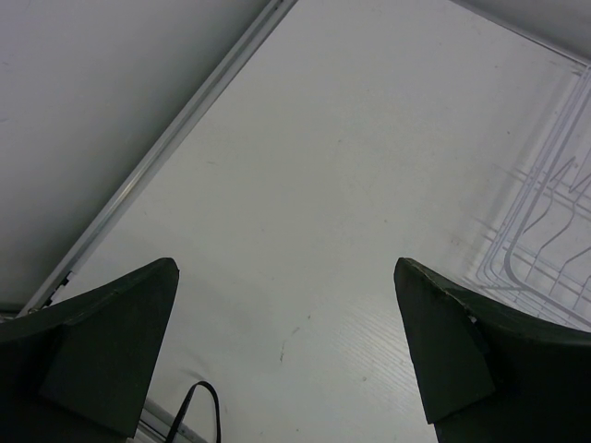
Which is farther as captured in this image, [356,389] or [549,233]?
[549,233]

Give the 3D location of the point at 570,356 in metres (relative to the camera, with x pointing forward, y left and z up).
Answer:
(0.054, -0.041, -0.020)

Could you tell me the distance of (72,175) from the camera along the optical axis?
467 mm

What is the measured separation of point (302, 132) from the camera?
48.7 cm

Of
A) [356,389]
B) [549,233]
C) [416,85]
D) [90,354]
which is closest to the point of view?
[90,354]

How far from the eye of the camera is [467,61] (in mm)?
523

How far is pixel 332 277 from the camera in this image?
1.421 ft

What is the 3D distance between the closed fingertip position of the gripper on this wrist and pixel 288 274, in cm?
28.7

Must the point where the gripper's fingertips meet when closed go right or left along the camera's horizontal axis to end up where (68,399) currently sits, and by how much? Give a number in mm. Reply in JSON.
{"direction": "left", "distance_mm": 46}

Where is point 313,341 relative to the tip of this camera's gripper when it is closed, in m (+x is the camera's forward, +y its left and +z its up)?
(0.263, -0.024, -0.115)

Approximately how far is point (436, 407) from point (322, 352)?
0.316 m

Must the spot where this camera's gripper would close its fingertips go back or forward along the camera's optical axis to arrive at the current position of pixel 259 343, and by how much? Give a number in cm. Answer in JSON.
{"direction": "forward", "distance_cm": 26.1}

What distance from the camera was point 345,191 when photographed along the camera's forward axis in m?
0.463

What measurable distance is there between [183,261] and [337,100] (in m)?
0.299

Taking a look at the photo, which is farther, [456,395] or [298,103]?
[298,103]

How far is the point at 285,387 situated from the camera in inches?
15.68

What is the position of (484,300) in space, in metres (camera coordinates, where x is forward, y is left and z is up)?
(0.097, -0.050, -0.020)

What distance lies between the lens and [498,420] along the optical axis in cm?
7.5

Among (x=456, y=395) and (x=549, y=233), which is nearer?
(x=456, y=395)

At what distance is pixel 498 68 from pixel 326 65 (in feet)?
0.823

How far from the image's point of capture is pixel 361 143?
483 mm

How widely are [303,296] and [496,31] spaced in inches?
19.33

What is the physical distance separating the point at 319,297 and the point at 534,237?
283mm

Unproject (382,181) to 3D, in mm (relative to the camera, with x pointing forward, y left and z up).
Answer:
(468, -110, 59)

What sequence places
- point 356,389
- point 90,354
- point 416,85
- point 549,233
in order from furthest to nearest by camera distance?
point 416,85 → point 549,233 → point 356,389 → point 90,354

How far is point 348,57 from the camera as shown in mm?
522

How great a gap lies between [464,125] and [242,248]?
1.125 ft
